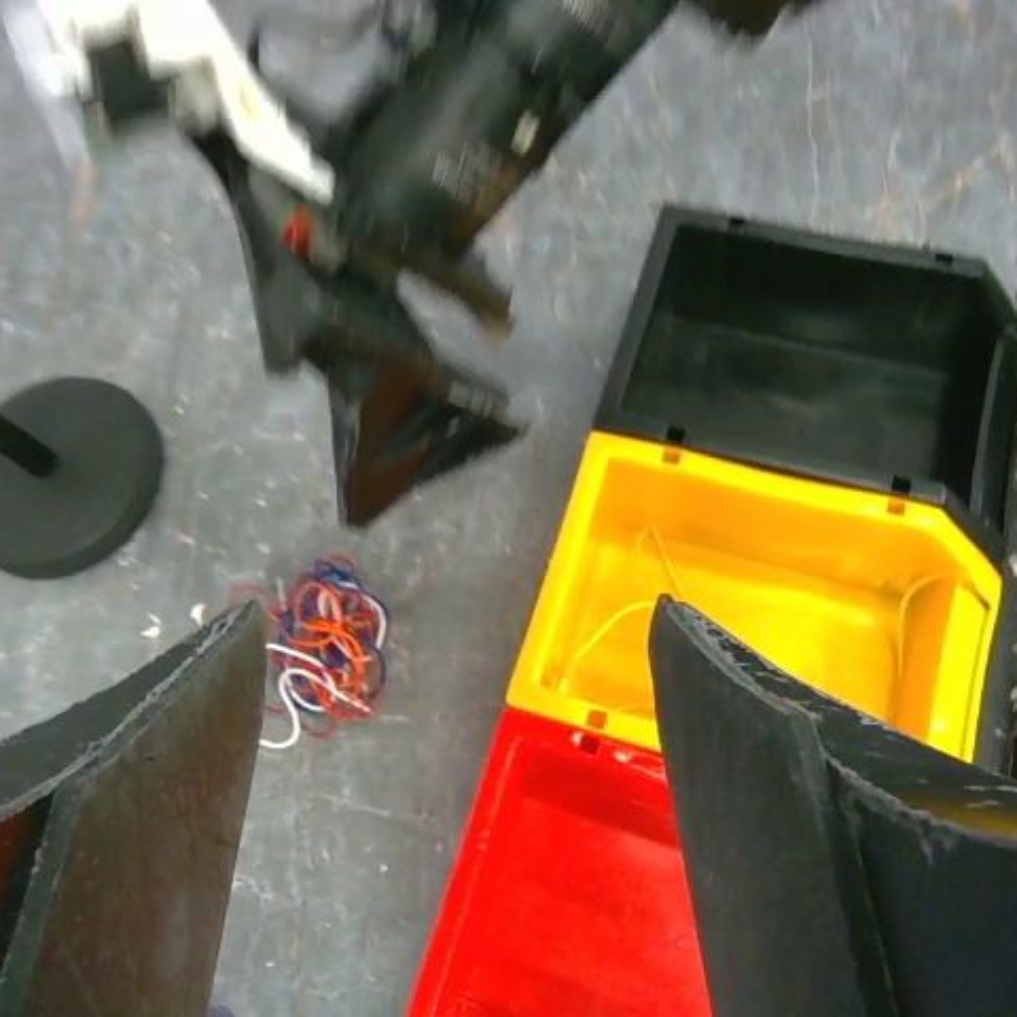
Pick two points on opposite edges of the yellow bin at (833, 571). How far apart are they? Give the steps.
True size ~ 18.3 cm
Edge pixels: (547, 572), (984, 668)
Size in the image = sqrt((984 - 547)**2 + (668 - 572)**2) = 447 px
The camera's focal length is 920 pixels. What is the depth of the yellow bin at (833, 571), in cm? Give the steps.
Distance from the camera = focal length * true size / size in the image = 920 * 18.3 / 447 = 37.7 cm
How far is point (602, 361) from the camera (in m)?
0.483
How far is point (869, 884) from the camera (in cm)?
7.1
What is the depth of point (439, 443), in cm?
30.3
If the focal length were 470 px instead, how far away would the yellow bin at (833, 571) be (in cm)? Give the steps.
Distance from the camera = focal length * true size / size in the image = 470 * 18.3 / 447 = 19.2 cm
